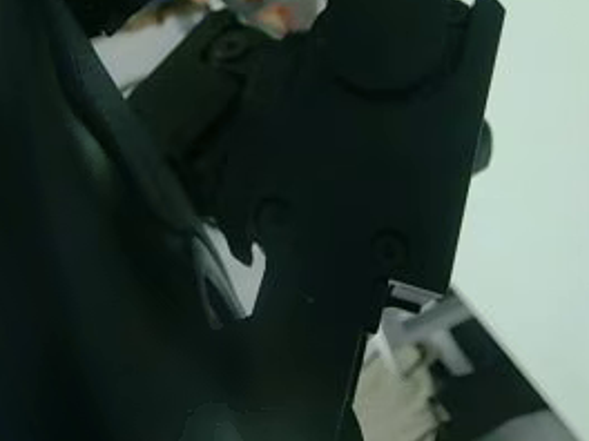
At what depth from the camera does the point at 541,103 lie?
0.40 meters

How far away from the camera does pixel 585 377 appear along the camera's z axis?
56.8 cm

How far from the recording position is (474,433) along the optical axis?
1.66m

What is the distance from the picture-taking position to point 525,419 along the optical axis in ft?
5.46

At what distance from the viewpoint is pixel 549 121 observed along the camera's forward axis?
1.308ft
